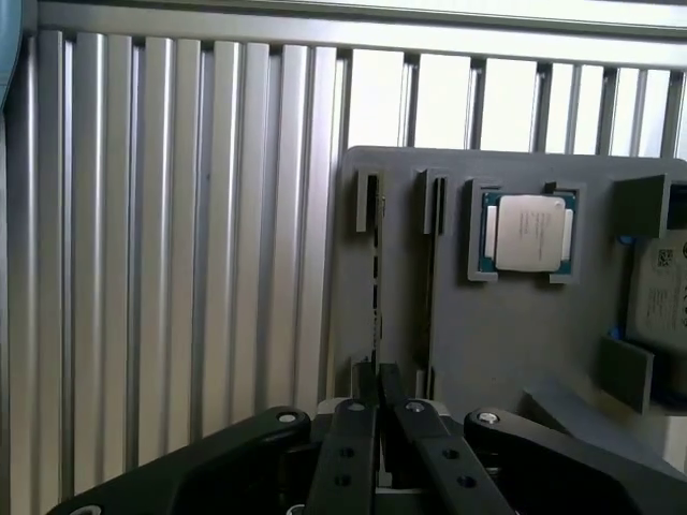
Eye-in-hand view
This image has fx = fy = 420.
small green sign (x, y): small green sign not visible
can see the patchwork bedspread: no
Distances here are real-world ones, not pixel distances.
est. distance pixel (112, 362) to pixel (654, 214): 0.318m
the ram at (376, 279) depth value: 0.250m
